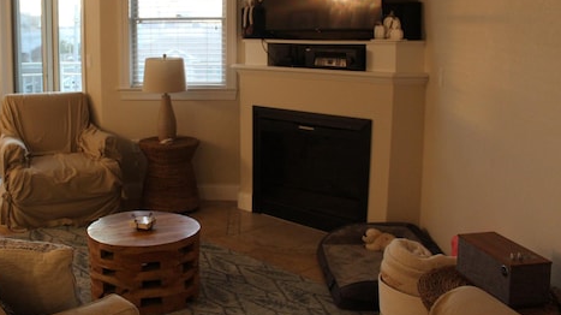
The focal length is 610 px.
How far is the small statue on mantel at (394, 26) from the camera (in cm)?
383.8
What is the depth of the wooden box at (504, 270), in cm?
204.7
